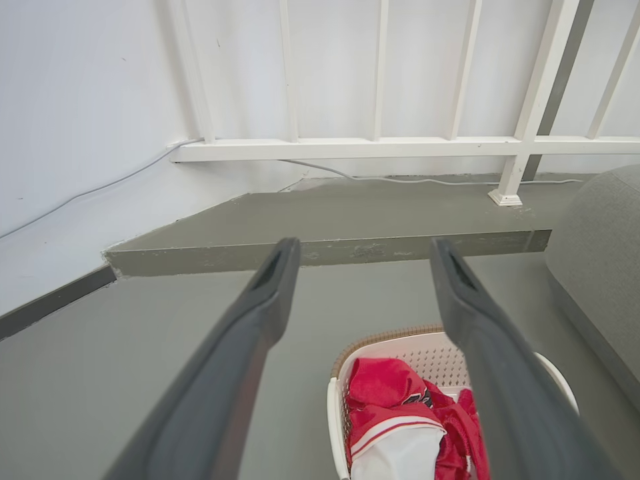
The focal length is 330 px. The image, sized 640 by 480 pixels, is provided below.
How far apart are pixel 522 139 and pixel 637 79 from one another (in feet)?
1.303

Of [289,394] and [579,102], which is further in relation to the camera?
[579,102]

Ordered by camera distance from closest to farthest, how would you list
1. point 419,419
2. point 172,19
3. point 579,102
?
point 419,419 < point 172,19 < point 579,102

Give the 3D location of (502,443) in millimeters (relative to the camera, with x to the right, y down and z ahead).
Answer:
(35, 39, 59)

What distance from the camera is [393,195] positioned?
2.975 feet

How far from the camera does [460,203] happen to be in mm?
863

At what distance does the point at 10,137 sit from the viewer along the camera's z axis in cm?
54.4

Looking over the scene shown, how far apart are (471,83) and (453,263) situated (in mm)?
1009

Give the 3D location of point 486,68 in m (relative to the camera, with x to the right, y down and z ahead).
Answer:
(0.478, -0.496, 0.872)

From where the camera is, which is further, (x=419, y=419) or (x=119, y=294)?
(x=119, y=294)

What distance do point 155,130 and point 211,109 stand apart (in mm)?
134

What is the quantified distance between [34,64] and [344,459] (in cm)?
71.7

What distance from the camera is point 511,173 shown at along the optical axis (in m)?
0.805

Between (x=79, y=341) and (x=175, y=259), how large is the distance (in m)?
0.227

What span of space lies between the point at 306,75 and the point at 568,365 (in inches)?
35.21

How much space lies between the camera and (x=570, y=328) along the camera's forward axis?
23.39 inches

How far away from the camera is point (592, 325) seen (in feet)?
1.655

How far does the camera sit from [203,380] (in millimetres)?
67

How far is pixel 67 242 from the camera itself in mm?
675

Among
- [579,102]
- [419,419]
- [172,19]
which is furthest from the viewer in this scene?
[579,102]

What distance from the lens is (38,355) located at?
0.628 m

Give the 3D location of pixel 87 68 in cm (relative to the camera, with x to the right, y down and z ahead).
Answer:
(-39.9, -29.5, 57.3)

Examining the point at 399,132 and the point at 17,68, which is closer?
the point at 17,68
